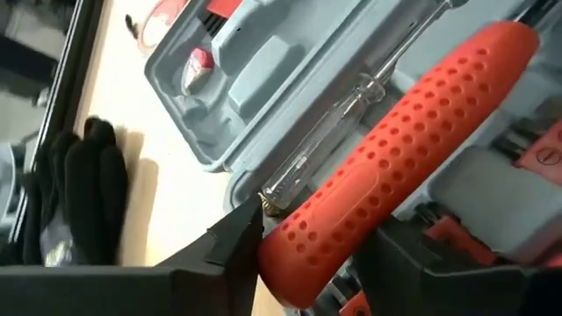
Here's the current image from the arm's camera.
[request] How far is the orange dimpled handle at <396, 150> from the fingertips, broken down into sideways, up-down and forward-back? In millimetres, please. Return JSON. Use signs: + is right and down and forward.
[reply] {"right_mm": 22, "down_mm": -31, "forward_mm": -21}
